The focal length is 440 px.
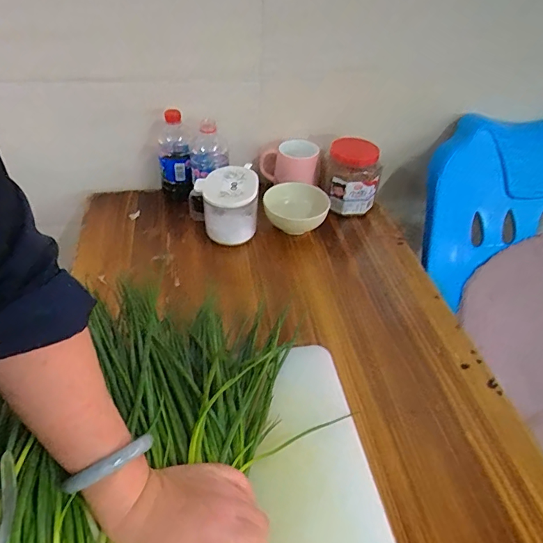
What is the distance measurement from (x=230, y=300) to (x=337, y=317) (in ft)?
0.542

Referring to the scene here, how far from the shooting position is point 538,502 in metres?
0.469

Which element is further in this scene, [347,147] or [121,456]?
[347,147]

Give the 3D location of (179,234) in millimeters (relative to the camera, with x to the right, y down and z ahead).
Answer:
(-164, -66, 778)

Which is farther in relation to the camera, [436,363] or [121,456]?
[436,363]

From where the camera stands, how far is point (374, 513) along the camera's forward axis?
16.90 inches

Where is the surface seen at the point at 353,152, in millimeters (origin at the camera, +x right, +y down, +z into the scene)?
(154, -223, 816)

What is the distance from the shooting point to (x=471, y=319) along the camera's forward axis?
1.029 m

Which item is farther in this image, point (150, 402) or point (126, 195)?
point (126, 195)

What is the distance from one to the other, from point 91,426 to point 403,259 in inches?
23.06

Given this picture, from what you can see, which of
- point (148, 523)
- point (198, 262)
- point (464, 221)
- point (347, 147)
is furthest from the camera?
point (464, 221)

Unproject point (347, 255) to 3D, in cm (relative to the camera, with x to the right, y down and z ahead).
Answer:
(13.3, -2.9, 77.2)

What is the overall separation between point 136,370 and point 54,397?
5.67 inches

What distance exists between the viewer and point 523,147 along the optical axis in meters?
0.896

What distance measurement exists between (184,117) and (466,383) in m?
0.622

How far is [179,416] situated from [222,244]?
38.2 cm

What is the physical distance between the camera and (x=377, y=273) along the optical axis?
2.395 feet

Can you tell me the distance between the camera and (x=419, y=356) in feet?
1.998

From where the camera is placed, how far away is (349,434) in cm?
48.5

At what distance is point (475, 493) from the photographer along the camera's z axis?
1.573ft

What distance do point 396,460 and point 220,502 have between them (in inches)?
9.38

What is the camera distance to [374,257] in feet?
2.507

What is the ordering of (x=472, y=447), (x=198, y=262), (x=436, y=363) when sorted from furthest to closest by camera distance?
(x=198, y=262)
(x=436, y=363)
(x=472, y=447)
